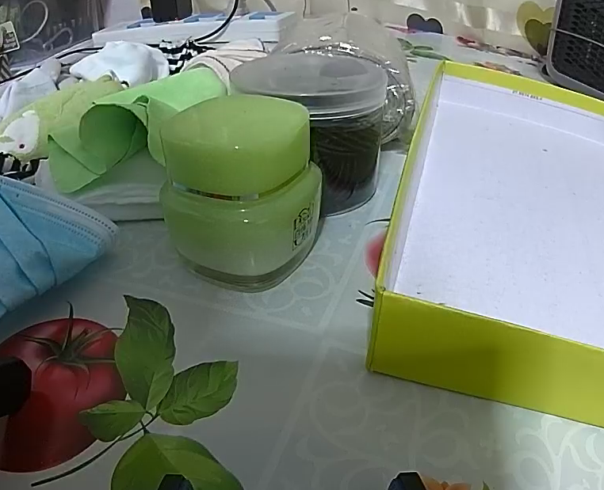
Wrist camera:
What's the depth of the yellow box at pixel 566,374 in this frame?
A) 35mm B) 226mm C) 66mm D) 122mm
D) 122mm

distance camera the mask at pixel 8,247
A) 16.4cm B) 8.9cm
A) 16.4cm

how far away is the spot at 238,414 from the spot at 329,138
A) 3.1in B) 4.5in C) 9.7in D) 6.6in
B) 4.5in

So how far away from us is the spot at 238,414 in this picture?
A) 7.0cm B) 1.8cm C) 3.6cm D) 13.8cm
D) 13.8cm

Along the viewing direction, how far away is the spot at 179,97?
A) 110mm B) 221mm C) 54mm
B) 221mm

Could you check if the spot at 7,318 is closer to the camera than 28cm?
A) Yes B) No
A) Yes

